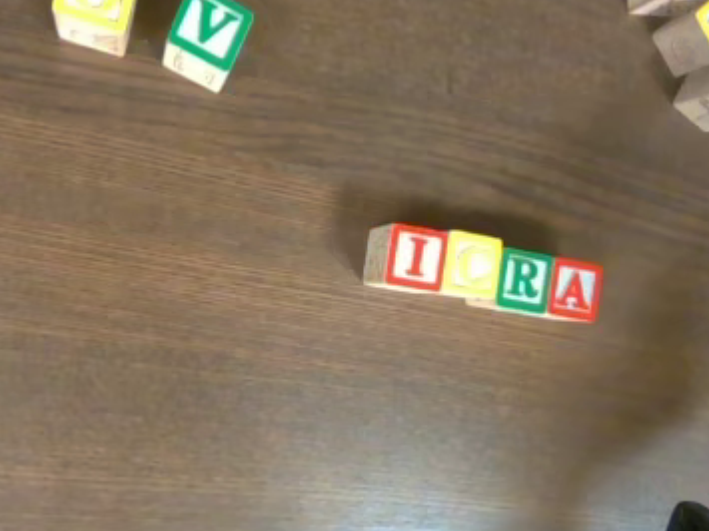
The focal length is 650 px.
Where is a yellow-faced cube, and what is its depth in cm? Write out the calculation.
Location: (474, 252)
Endpoints: (467, 296), (476, 235)
Apparent span = √((476 - 467)² + (296 - 235)²) = 62 px
True span ≈ 3.0 cm
Depth = focal length × true span / apparent span = 650 × 3.0 / 62 = 31.5 cm
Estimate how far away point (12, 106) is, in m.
0.290
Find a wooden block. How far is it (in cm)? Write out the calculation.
Location: (212, 22)
Endpoints: (177, 22), (238, 52)
Apparent span = √((238 - 177)² + (52 - 22)²) = 68 px
True span ≈ 2.8 cm
Depth = focal length × true span / apparent span = 650 × 2.8 / 68 = 26.8 cm
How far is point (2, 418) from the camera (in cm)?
29.5
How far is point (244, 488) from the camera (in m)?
0.327
